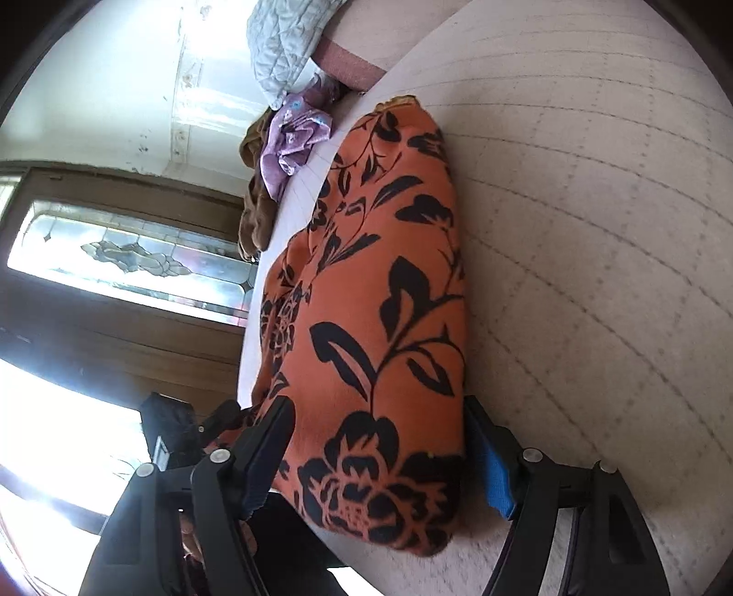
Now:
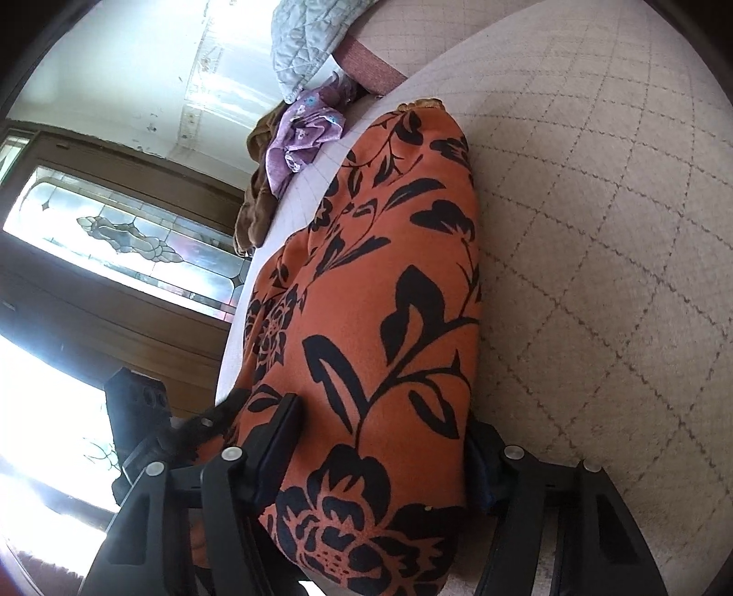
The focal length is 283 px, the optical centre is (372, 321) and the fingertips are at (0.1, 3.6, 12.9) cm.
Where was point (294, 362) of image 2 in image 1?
[303, 348]
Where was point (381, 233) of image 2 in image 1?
[372, 230]
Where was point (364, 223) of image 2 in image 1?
[356, 221]
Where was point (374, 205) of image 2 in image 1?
[364, 203]
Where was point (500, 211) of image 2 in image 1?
[474, 193]
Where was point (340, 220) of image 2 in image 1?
[334, 218]
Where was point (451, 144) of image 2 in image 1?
[426, 139]
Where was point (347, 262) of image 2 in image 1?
[345, 257]
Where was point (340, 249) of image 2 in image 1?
[337, 246]
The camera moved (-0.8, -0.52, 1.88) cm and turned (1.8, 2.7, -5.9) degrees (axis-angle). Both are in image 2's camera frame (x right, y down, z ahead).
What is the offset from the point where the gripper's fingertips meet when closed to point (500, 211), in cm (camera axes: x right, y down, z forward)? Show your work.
Match in image 1: (474, 193)
Lens distortion: too large to triangulate
Depth by eye ≈ 12.6 cm
Right of the camera ≈ 6.5 cm
Down from the camera ≈ -5.7 cm
From the fingertips = (right, down, depth) - fingertips = (6.5, -5.7, 12.6) - (0.1, 3.6, 12.9) = (6.4, -9.3, -0.3) cm
Between the fingers? no
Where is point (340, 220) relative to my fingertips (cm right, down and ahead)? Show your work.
Match in image 1: (334, 218)
Lens distortion: too large to triangulate
Depth by eye ≈ 16.0 cm
Right of the camera ≈ -2.0 cm
Down from the camera ≈ -6.1 cm
From the fingertips = (right, down, depth) - fingertips = (-2.0, -6.1, 16.0) - (0.1, 3.6, 12.9) = (-2.1, -9.7, 3.1) cm
Between the fingers? no
